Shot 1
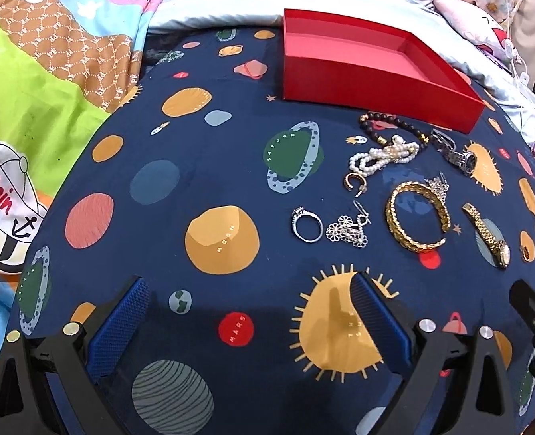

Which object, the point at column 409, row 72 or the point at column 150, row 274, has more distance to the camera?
point at column 409, row 72

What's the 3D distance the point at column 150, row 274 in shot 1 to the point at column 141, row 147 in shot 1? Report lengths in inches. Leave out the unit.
4.6

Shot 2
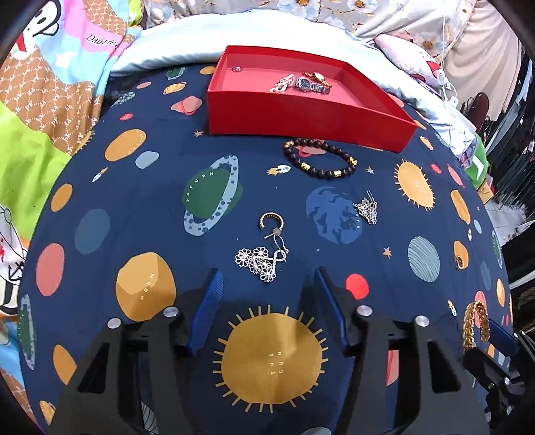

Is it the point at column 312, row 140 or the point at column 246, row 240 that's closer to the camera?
point at column 246, row 240

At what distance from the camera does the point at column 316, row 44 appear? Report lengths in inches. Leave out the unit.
17.0

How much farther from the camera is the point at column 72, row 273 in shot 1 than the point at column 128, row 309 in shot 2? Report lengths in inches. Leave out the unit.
1.1

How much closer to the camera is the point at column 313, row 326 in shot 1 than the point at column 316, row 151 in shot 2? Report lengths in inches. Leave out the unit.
2.8

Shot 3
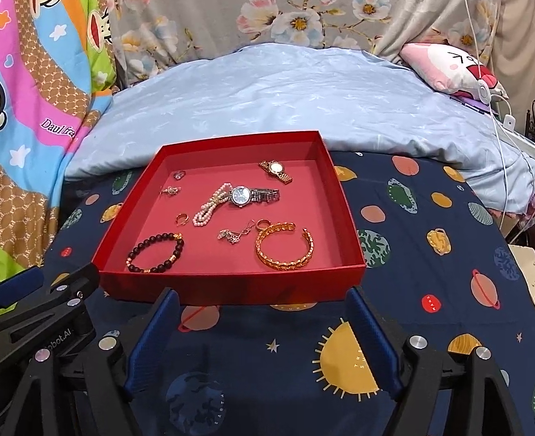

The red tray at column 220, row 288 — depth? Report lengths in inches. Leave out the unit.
7.5

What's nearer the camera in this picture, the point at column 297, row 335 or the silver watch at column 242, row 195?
point at column 297, row 335

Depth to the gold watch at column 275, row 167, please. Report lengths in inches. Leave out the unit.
13.6

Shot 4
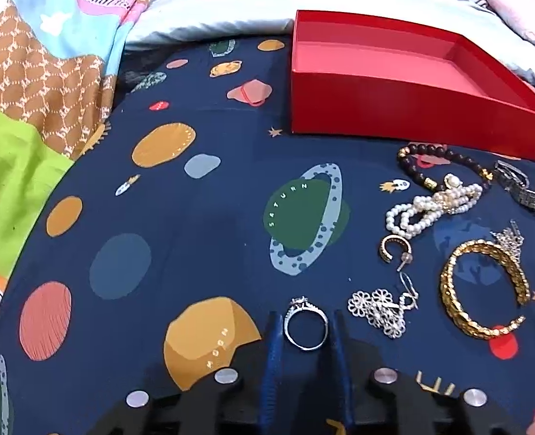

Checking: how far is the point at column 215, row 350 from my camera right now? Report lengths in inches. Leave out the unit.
4.7

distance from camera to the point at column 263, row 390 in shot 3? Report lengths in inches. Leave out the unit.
6.2

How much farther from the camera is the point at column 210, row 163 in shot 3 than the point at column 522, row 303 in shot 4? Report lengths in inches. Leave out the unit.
10.5

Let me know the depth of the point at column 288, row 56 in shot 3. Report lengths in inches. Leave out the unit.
33.6

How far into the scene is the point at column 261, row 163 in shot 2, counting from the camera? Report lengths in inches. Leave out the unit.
7.0

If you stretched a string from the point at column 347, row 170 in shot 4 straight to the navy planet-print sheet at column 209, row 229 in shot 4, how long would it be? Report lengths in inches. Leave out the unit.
3.7

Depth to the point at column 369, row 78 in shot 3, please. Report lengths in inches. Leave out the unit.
26.9

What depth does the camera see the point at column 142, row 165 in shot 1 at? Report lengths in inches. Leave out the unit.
7.0

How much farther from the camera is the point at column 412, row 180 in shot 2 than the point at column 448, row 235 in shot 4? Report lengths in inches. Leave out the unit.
2.1

